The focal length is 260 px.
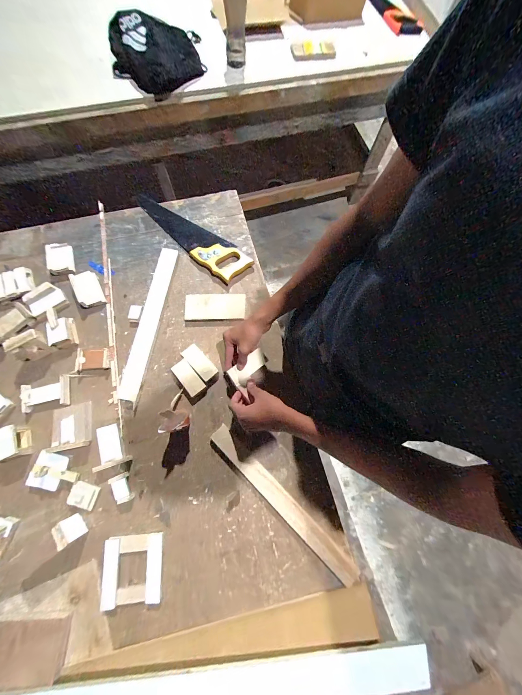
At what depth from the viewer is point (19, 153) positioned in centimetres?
101.4

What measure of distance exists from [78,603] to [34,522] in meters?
0.18

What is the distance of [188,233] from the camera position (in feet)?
2.36

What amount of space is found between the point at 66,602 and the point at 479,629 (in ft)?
5.22

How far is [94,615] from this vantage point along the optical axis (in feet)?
1.62

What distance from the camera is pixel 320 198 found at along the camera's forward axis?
1789 mm

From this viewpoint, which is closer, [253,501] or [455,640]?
[253,501]

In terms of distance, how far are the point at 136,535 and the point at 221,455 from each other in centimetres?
22.9

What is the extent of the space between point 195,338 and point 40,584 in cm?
56.8

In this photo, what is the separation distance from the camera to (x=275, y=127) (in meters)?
1.11

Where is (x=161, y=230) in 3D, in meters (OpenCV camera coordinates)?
(-0.278, -0.328, 0.725)

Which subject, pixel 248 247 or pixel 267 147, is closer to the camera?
pixel 248 247

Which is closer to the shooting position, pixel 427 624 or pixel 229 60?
pixel 229 60

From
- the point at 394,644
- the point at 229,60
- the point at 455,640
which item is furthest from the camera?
the point at 455,640

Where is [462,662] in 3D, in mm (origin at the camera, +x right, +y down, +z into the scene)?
(808, 1266, 1042)

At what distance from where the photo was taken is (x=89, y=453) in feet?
1.86

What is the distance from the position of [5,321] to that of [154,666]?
0.78 metres

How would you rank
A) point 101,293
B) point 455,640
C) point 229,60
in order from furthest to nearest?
point 455,640 > point 229,60 > point 101,293

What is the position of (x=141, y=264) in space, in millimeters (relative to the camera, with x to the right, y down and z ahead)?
(-324, -226, 703)

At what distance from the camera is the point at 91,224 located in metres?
0.73

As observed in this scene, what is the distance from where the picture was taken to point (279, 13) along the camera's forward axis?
3.766 feet

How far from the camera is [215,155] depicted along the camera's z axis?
1.15m

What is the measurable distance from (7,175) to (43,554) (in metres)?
1.39
